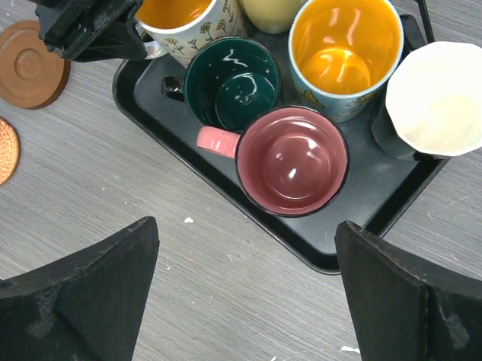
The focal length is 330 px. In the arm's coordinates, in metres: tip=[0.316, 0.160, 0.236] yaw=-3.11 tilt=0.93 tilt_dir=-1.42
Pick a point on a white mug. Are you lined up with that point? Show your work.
White mug: pixel (448, 99)
Where the gripper would land if lowered vertically: (269, 215)
Error right in the image ≈ 0.137 m
Error up in the image ≈ 0.089 m
Image right, in the arm's axes = (cos(yaw), sin(yaw)) = (cos(-3.11), sin(-3.11)) = (-1.000, -0.032)
Image up, in the arm's axes = (-sin(yaw), cos(yaw)) = (0.032, -1.000)
Move = error right × image right + error up × image up = 0.137 × (-1.000, -0.032) + 0.089 × (0.032, -1.000) = (-0.134, -0.093) m
New position = tip + move = (0.316, 0.160) + (-0.134, -0.093) = (0.182, 0.067) m
Length of the move = √((-0.134)² + (-0.093)²) = 0.163 m
Lined up (within 0.02 m)? 0.163 ≥ 0.02, so no
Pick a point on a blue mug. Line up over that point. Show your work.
Blue mug: pixel (346, 49)
Where the gripper would land if lowered vertically: (269, 215)
Error right in the image ≈ 0.072 m
Error up in the image ≈ 0.171 m
Image right, in the arm's axes = (cos(yaw), sin(yaw)) = (cos(-3.11), sin(-3.11)) = (-1.000, -0.032)
Image up, in the arm's axes = (-sin(yaw), cos(yaw)) = (0.032, -1.000)
Move = error right × image right + error up × image up = 0.072 × (-1.000, -0.032) + 0.171 × (0.032, -1.000) = (-0.067, -0.173) m
New position = tip + move = (0.316, 0.160) + (-0.067, -0.173) = (0.249, -0.013) m
Length of the move = √((-0.067)² + (-0.173)²) = 0.186 m
Lined up before the move (within 0.02 m)? 0.186 ≥ 0.02, so no
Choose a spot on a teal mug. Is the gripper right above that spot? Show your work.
Teal mug: pixel (233, 84)
Where the gripper would land if lowered vertically: (269, 215)
Error right in the image ≈ -0.050 m
Error up in the image ≈ 0.142 m
Image right, in the arm's axes = (cos(yaw), sin(yaw)) = (cos(-3.11), sin(-3.11)) = (-1.000, -0.032)
Image up, in the arm's axes = (-sin(yaw), cos(yaw)) = (0.032, -1.000)
Move = error right × image right + error up × image up = -0.050 × (-1.000, -0.032) + 0.142 × (0.032, -1.000) = (0.055, -0.140) m
New position = tip + move = (0.316, 0.160) + (0.055, -0.140) = (0.371, 0.020) m
Length of the move = √(0.055² + (-0.140)²) = 0.150 m
Lined up (within 0.02 m)? 0.150 ≥ 0.02, so no
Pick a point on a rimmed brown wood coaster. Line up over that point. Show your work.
Rimmed brown wood coaster: pixel (27, 63)
Where the gripper would land if lowered vertically: (269, 215)
Error right in the image ≈ -0.319 m
Error up in the image ≈ 0.188 m
Image right, in the arm's axes = (cos(yaw), sin(yaw)) = (cos(-3.11), sin(-3.11)) = (-1.000, -0.032)
Image up, in the arm's axes = (-sin(yaw), cos(yaw)) = (0.032, -1.000)
Move = error right × image right + error up × image up = -0.319 × (-1.000, -0.032) + 0.188 × (0.032, -1.000) = (0.325, -0.178) m
New position = tip + move = (0.316, 0.160) + (0.325, -0.178) = (0.641, -0.018) m
Length of the move = √(0.325² + (-0.178)²) = 0.371 m
Lined up before the move (within 0.02 m)? 0.371 ≥ 0.02, so no
